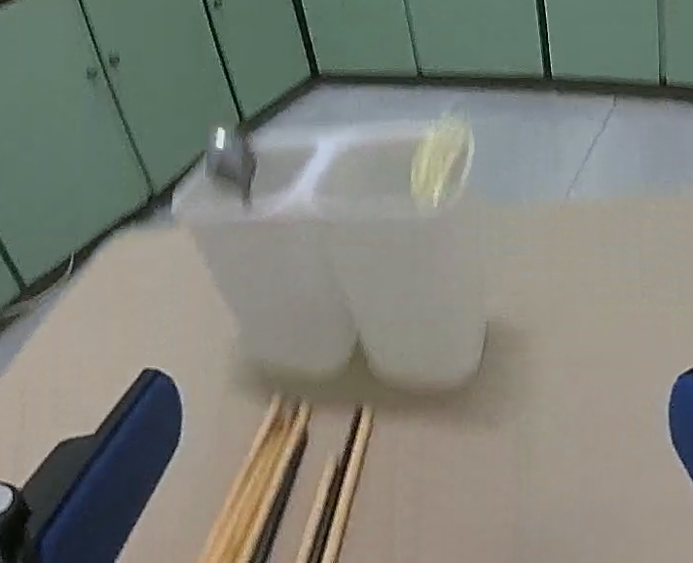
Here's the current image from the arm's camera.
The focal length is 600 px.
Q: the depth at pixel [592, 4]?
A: 1460 mm.
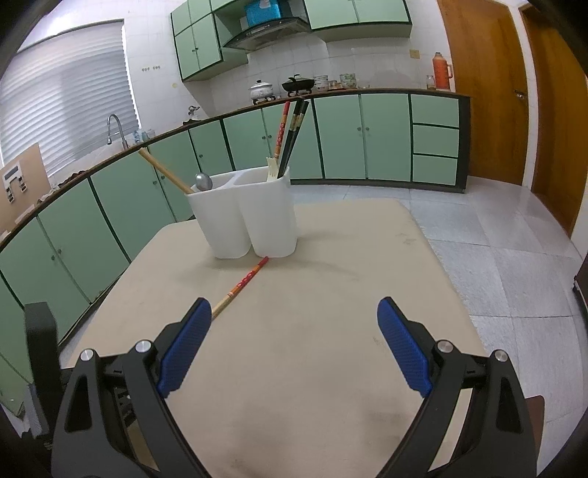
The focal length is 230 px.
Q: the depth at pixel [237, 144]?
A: 1969 mm.
